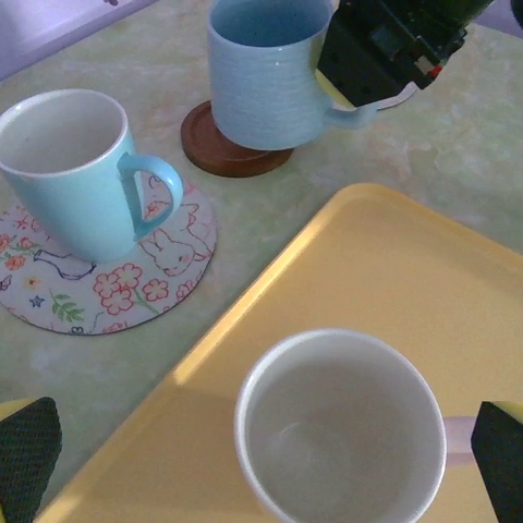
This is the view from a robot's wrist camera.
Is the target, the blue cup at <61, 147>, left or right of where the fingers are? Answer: Left.
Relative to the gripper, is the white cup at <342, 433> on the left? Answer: No.
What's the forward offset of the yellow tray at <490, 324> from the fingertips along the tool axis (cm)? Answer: 17.6 cm.
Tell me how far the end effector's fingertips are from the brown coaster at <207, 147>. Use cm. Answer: 33.1 cm.
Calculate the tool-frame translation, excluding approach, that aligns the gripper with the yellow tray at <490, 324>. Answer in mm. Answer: Right: 160 mm; down: 114 mm.
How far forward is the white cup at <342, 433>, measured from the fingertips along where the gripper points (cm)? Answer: 10.0 cm.
